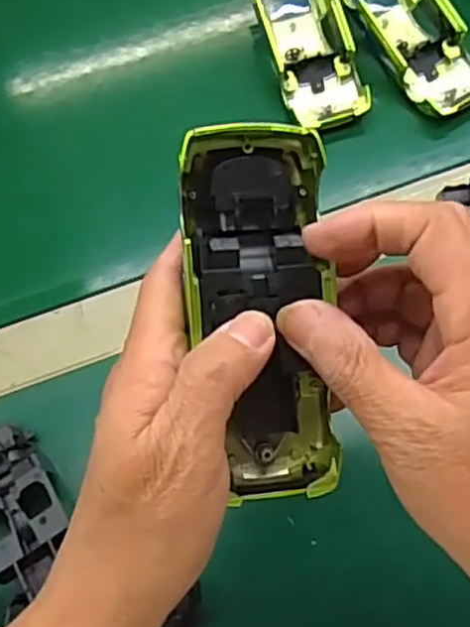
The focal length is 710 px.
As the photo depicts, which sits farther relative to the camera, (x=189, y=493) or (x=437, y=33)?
(x=437, y=33)

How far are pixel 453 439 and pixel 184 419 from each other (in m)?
0.082

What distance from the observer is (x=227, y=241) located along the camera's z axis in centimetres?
25.2

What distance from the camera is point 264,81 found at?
1.565ft

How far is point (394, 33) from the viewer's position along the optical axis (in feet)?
1.627

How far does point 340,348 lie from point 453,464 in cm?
5.1

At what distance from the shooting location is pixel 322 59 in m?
0.485

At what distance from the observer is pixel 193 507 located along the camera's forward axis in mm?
218

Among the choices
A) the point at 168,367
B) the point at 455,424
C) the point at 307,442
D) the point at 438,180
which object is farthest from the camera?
the point at 438,180

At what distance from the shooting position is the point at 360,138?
1.554 feet

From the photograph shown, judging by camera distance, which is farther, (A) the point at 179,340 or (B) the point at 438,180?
(B) the point at 438,180

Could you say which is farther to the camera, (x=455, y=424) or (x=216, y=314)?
(x=216, y=314)

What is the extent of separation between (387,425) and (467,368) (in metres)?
0.031

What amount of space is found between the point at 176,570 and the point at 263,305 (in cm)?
9.2

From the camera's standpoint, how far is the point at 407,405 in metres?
0.221

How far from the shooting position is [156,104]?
48.5 centimetres

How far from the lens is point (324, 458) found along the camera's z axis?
263 mm

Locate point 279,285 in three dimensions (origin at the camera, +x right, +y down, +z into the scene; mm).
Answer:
(16, -10, 253)

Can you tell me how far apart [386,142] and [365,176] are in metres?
0.029

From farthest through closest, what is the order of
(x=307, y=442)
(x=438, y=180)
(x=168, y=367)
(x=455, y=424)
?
(x=438, y=180) → (x=307, y=442) → (x=168, y=367) → (x=455, y=424)

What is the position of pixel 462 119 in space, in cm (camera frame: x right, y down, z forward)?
(15.3, -13.0, 47.1)

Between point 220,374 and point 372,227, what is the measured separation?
0.070 meters

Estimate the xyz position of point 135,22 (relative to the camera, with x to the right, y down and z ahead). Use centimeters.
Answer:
(-7.9, -23.1, 57.0)
